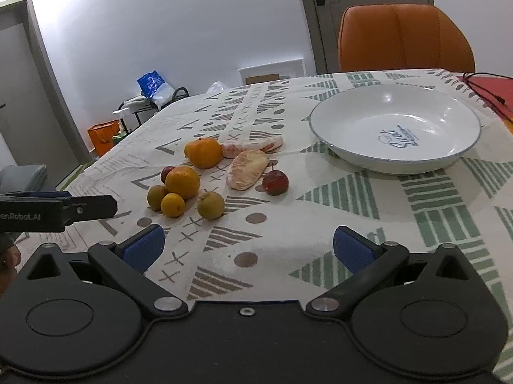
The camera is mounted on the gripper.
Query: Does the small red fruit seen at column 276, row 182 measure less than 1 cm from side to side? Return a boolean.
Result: False
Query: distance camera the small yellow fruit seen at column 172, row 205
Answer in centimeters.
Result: Around 26.4 cm
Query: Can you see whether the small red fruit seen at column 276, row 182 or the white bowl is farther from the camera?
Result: The white bowl
